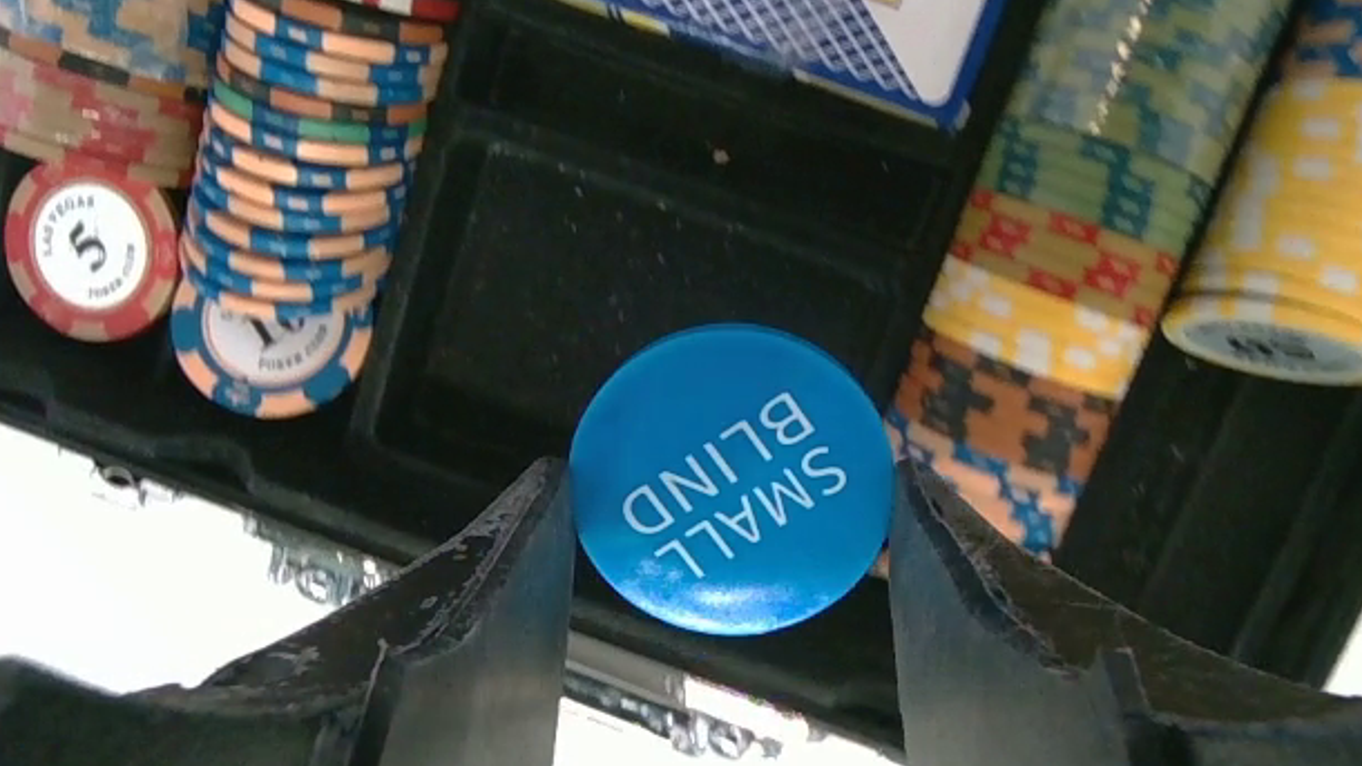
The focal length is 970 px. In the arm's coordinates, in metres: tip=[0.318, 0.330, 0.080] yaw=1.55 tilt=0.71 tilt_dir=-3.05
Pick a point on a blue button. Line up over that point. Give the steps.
Blue button: pixel (729, 456)
Going straight down, the gripper lands at: (737, 477)
Gap right in the image ≈ 0.000 m
Gap up in the image ≈ 0.005 m
Image right, in the arm's axes = (cos(yaw), sin(yaw)) = (cos(1.55), sin(1.55)) = (0.021, 1.000)
Image up, in the arm's axes = (-sin(yaw), cos(yaw)) = (-1.000, 0.021)
Move = gap right × image right + gap up × image up = 0.000 × (0.021, 1.000) + 0.005 × (-1.000, 0.021) = (-0.005, 0.000) m
Target = tip + move = (0.318, 0.330) + (-0.005, 0.000) = (0.313, 0.330) m
Length of the move = √((-0.005)² + 0.000²) = 0.005 m
Lined up before moving (within 0.02 m)? 0.005 < 0.02, so yes
